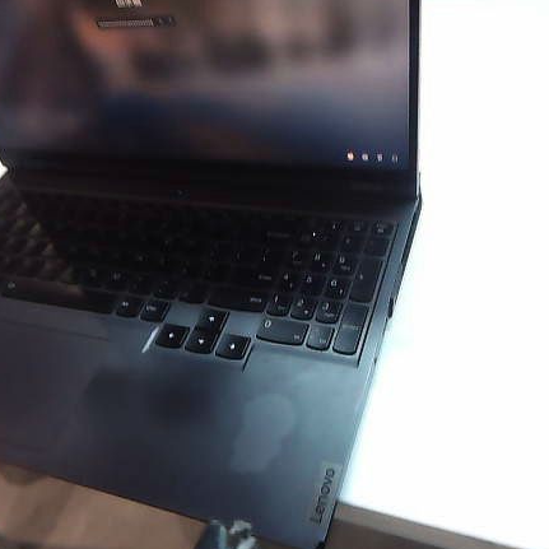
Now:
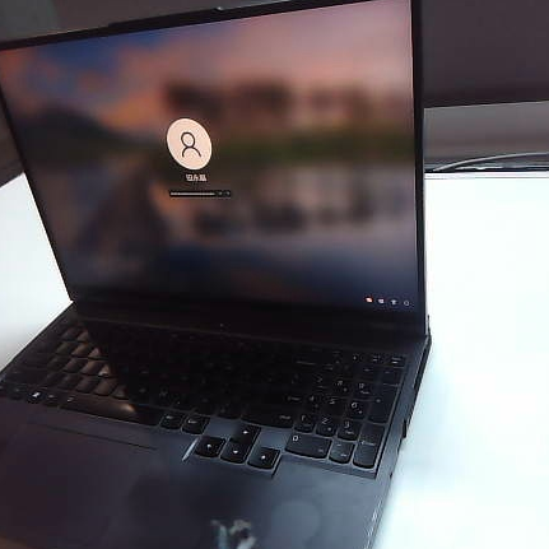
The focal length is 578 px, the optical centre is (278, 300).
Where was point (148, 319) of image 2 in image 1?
[95, 187]
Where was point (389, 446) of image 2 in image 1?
[373, 329]
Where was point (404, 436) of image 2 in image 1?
[390, 316]
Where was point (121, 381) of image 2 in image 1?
[68, 263]
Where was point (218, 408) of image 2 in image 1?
[180, 291]
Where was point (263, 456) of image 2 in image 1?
[232, 345]
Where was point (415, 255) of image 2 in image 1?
[407, 97]
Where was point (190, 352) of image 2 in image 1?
[145, 225]
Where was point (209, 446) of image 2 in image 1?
[171, 335]
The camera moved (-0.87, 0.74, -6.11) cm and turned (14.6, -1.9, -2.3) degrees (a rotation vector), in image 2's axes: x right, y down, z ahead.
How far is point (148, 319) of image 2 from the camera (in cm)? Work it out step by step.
In image 1: (95, 187)
Lens distortion: small
Corrected for the turn = (95, 187) rotated by (-14.6, 1.9, 2.3) degrees = (121, 329)
Disparity in x = 121 - 148 = -27 px
Pixels from centre = 121 - 278 = -157 px
Depth = (focal length × move right - pixels from centre × move ahead) / disparity = (578 × (-0.87) - (-157) × (-6.11)) / (-27) = (-502.86 - 959.27) / (-27) = -1462.13 / (-27) = 54.2 cm
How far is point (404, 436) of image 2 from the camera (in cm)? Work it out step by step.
In image 1: (390, 316)
Lens distortion: small
Corrected for the turn = (390, 316) rotated by (-14.6, 1.9, 2.3) degrees = (411, 474)
Disparity in y = 474 - 436 = 38 px
Pixels from centre = 474 - 300 = 174 px
Depth = (focal length × move down - pixels from centre × move ahead) / disparity = (578 × 0.74 - 174 × (-6.11)) / 38 = (427.72 - (-1063.14)) / 38 = 1490.86 / 38 = 39.2 cm
